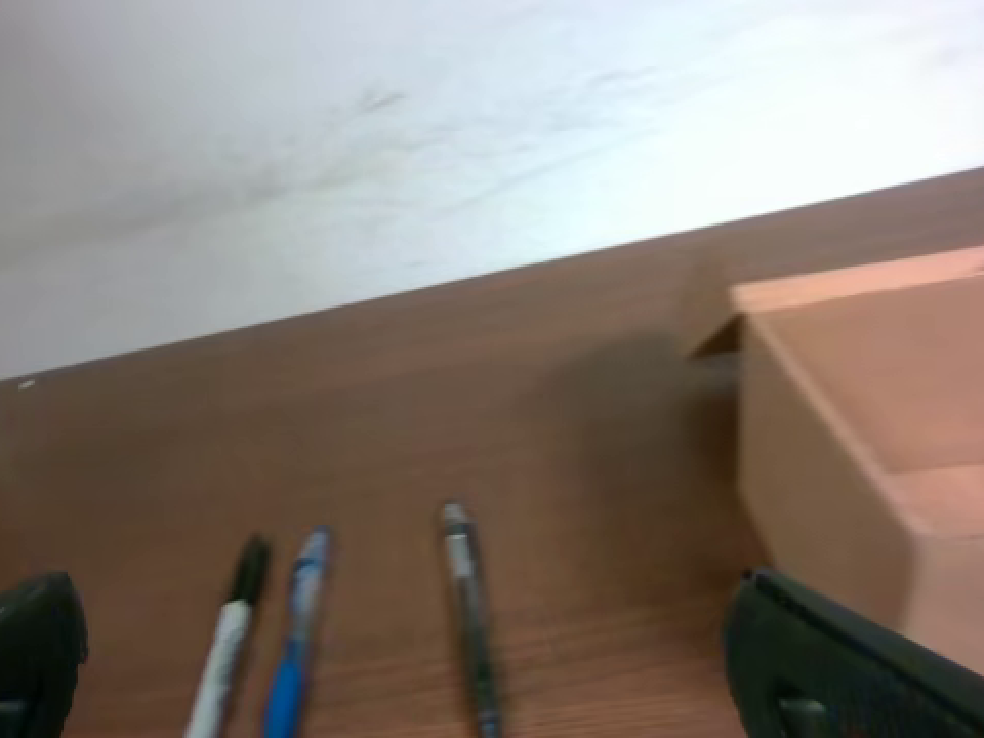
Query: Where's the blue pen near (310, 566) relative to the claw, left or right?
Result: Left
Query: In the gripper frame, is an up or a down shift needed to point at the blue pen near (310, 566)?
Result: Down
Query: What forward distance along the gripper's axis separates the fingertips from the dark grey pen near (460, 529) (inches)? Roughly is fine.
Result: About 8 inches
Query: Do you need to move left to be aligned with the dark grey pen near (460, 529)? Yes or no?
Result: No
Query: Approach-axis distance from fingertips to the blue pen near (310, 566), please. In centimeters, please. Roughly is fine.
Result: About 19 centimeters
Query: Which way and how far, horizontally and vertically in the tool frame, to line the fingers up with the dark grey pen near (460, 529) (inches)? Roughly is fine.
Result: Right: 1 inch and down: 6 inches
